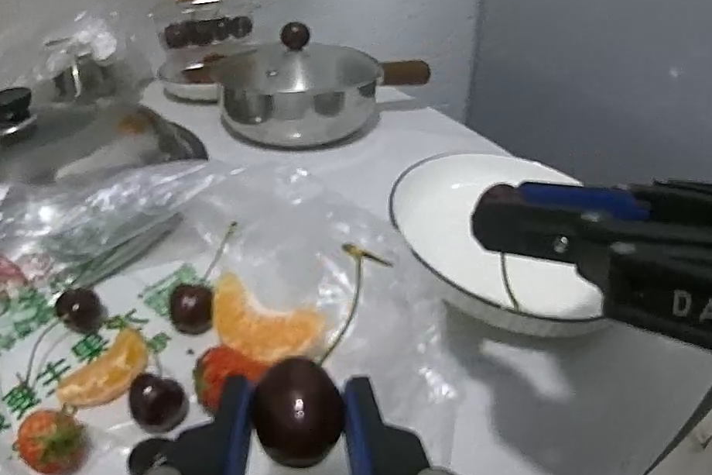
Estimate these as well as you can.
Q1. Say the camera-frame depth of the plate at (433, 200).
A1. That's 0.338m.

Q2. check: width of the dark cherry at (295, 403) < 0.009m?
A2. no

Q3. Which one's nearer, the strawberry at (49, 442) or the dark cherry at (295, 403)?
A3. Pretty sure it's the dark cherry.

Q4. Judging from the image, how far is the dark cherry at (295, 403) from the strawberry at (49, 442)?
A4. Close to 0.136m.

